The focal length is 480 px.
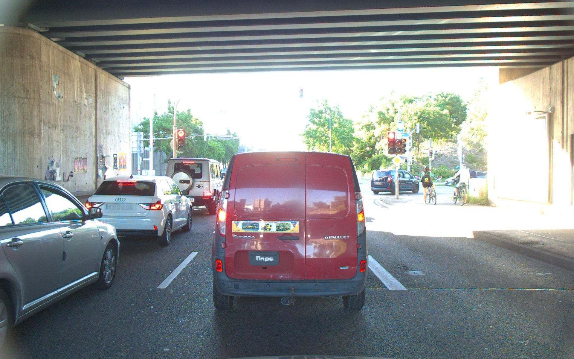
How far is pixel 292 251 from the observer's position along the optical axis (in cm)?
506

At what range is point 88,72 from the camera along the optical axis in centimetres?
1566

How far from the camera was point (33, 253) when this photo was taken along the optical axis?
4.30m

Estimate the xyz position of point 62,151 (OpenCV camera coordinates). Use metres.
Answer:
(-6.53, -0.67, 13.76)

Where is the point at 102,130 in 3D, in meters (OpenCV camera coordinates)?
(-6.63, -1.54, 16.92)

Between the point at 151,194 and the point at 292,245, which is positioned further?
the point at 151,194

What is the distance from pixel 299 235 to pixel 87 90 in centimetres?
1286

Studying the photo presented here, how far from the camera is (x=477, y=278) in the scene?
7.31 m

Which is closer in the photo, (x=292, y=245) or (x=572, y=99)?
(x=292, y=245)

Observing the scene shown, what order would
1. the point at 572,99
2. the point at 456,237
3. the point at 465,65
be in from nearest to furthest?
the point at 456,237
the point at 572,99
the point at 465,65

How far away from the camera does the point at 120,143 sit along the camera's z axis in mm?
18791

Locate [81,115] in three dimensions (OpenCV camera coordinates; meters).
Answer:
(-6.56, -1.83, 15.05)

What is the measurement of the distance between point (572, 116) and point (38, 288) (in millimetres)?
14789

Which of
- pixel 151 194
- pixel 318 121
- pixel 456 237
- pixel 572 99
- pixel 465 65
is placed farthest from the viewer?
pixel 318 121

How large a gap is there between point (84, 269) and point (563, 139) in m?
14.2

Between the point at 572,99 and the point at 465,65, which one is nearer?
the point at 572,99

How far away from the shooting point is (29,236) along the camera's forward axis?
429 cm

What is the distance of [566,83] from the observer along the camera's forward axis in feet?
48.1

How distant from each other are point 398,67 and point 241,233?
14924 mm

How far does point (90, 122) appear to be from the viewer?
15.9 m

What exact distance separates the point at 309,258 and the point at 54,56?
1136cm

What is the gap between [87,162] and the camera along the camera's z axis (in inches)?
609

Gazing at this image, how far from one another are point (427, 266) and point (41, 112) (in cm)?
1033
